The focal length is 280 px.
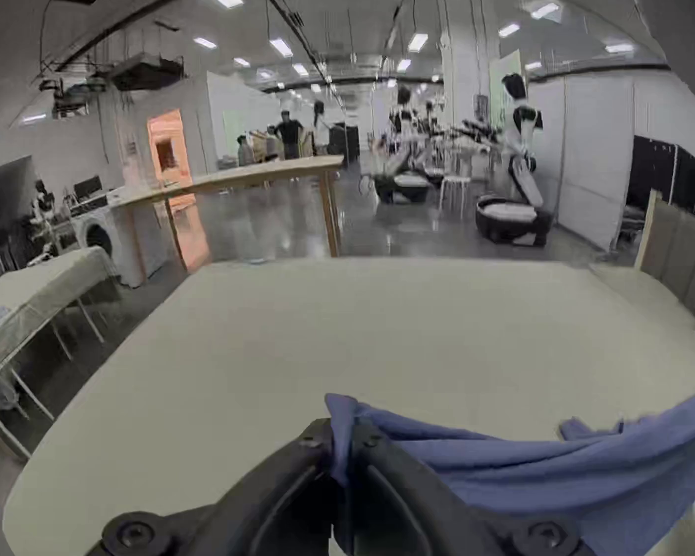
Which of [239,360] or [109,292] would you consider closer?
[239,360]

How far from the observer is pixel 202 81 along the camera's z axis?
4.940m

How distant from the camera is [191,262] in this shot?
2.383m

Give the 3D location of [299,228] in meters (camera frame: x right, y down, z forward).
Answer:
(-0.532, -0.559, 3.121)

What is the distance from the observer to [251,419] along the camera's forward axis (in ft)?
1.425

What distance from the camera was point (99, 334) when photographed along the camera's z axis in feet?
4.267

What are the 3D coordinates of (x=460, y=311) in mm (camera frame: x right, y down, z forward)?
(295, 84, 696)

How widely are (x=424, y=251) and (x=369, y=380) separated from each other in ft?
6.175

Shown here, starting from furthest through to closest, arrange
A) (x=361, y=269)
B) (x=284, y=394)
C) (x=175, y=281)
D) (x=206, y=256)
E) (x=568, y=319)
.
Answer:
(x=206, y=256) > (x=175, y=281) > (x=361, y=269) > (x=568, y=319) > (x=284, y=394)

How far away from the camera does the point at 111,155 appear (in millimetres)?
4909

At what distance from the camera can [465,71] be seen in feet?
13.984

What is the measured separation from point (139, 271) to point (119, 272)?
0.653 m

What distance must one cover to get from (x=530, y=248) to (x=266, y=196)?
450.4 centimetres

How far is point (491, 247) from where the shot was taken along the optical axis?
7.450 ft

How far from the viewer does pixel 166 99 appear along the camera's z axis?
5.060m

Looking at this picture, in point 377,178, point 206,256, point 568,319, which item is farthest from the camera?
point 377,178

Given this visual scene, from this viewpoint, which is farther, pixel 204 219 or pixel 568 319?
pixel 204 219

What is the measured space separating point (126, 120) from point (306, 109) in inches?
187.10

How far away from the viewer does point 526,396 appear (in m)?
0.431

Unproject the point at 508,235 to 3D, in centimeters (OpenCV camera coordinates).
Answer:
(141.4, -39.5, 221.9)

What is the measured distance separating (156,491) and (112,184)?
25.940 ft

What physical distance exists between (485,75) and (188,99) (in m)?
6.408

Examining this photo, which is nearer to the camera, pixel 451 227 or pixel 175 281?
pixel 175 281
